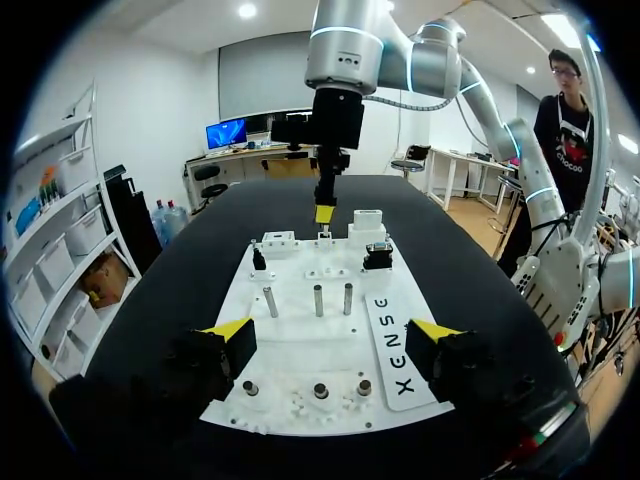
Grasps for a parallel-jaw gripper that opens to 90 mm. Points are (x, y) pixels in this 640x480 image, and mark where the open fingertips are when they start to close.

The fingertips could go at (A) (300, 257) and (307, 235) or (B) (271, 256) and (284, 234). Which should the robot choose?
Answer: B

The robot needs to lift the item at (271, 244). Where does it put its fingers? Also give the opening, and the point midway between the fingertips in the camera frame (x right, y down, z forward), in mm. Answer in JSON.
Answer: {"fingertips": [[257, 246], [300, 242]], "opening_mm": 74, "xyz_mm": [-85, 0, 345]}

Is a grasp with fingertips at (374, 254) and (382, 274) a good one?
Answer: Yes

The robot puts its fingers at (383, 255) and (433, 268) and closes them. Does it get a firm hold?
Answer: No

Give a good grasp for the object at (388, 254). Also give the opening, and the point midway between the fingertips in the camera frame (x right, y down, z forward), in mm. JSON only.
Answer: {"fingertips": [[352, 256], [403, 271]], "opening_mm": 75, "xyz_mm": [65, 27, 282]}

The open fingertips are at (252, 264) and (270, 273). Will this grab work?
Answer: Yes

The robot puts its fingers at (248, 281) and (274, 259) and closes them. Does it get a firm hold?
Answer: Yes

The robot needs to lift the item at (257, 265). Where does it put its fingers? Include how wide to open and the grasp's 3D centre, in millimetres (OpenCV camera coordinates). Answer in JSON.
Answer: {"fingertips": [[255, 281], [266, 257]], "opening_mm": 55, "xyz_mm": [-94, 34, 278]}

